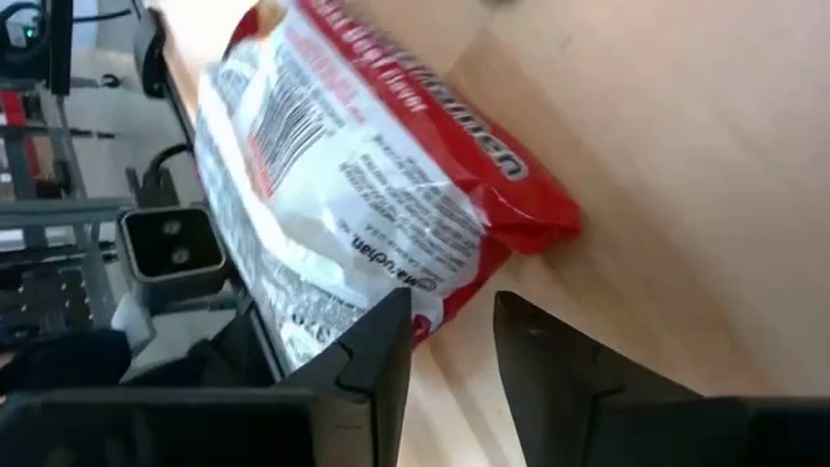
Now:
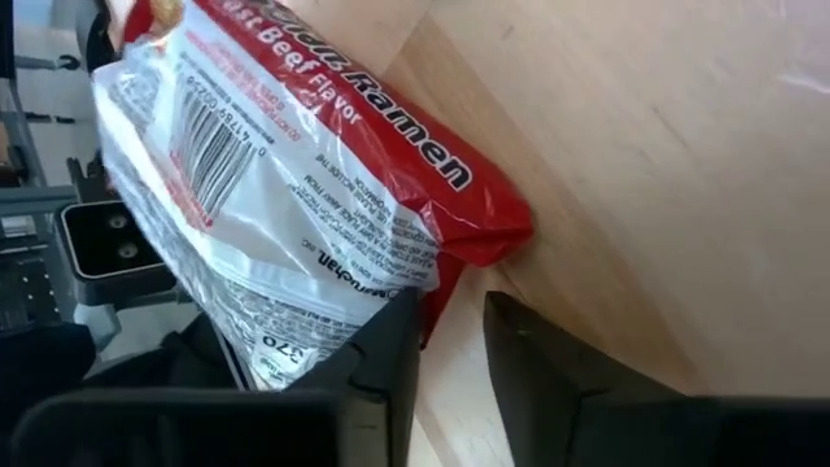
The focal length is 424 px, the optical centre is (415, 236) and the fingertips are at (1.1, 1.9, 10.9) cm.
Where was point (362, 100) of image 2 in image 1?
[427, 94]
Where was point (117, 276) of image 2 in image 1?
[170, 279]
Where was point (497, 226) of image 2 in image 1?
[546, 219]
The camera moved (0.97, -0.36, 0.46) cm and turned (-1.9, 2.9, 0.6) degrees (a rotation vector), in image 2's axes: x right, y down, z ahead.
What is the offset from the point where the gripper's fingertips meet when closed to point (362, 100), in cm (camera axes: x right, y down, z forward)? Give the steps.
In image 1: (427, 94)
Lens distortion: small
Corrected for the turn = (427, 94) rotated by (1.9, -2.9, -0.6) degrees = (404, 78)
Shift in x = 404 - 362 = 42 px
Pixels from centre = 404 - 415 = -11 px
Depth = (focal length * move right - pixels from centre * move ahead) / shift = (424 * 0.97 - (-11) * 0.46) / 42 = (411.28 - (-5.06)) / 42 = 416.34 / 42 = 9.9 cm
Right of the camera = (x - centre x) * depth / focal length = (362 - 415) * 9.9 / 424 = -1.2 cm
Down from the camera = (y - centre y) * depth / focal length = (100 - 236) * 9.9 / 424 = -3.2 cm
Offset = (right, down, depth) - fingertips = (-1.2, -3.2, 9.9) - (1.1, 1.9, 10.9) = (-2.3, -5.1, -1.0) cm
Between the fingers? no
